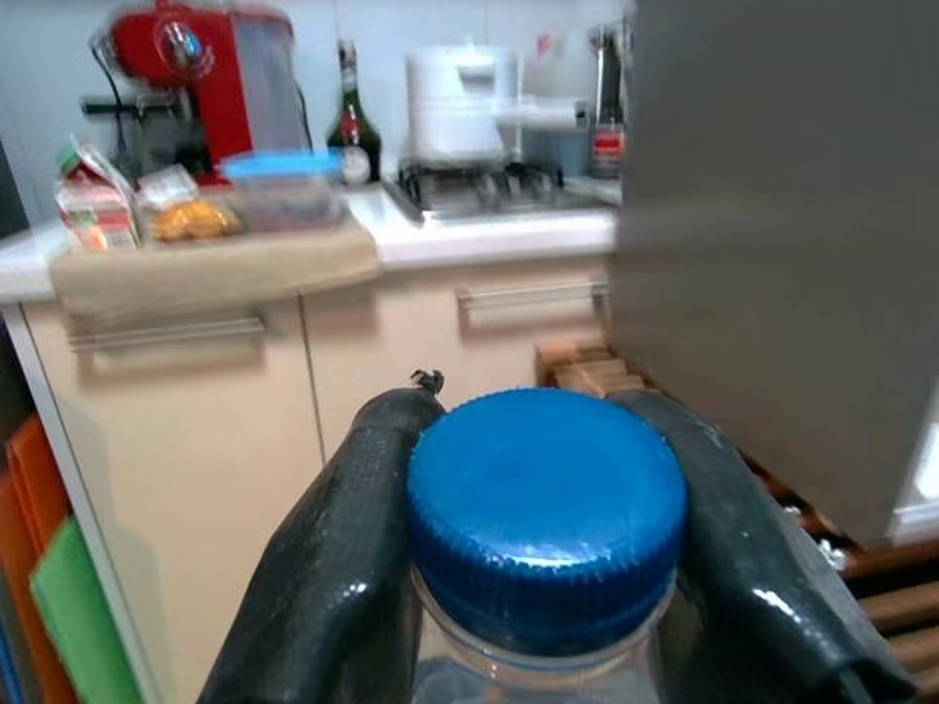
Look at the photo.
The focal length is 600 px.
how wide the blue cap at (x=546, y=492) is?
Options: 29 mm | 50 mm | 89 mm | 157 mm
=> 29 mm
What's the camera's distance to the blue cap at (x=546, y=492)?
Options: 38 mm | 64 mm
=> 64 mm
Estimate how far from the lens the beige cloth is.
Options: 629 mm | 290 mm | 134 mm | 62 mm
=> 629 mm
